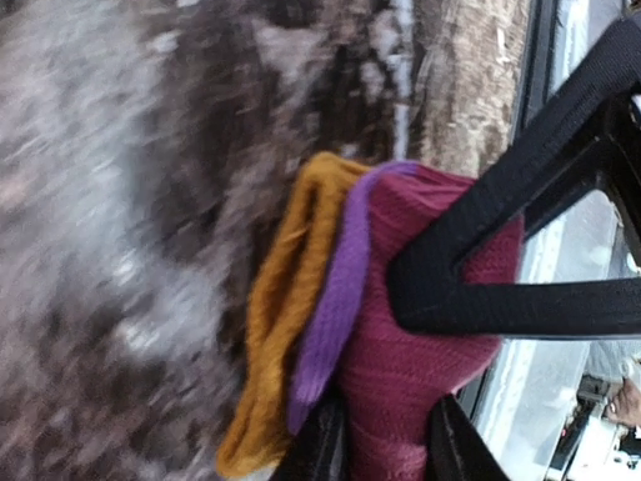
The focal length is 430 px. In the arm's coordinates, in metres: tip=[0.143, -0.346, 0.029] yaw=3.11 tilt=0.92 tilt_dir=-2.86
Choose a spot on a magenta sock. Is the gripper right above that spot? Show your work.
Magenta sock: pixel (417, 361)
Spot straight below the gripper: (322, 375)
Gap right in the picture ≈ -0.001 m
Gap up in the picture ≈ 0.017 m
Picture right, in the arm's axes = (cos(yaw), sin(yaw)) = (cos(3.11), sin(3.11)) = (-1.000, 0.032)
Picture up, in the arm's axes = (-sin(yaw), cos(yaw)) = (-0.032, -1.000)
Move = gap right × picture right + gap up × picture up = -0.001 × (-1.000, 0.032) + 0.017 × (-0.032, -1.000) = (0.000, -0.017) m
Goal = tip + move = (0.143, -0.346) + (0.000, -0.017) = (0.143, -0.363) m
Length of the move = √(0.000² + (-0.017)²) = 0.017 m
Lined up (within 0.02 m)? 0.017 < 0.02, so yes
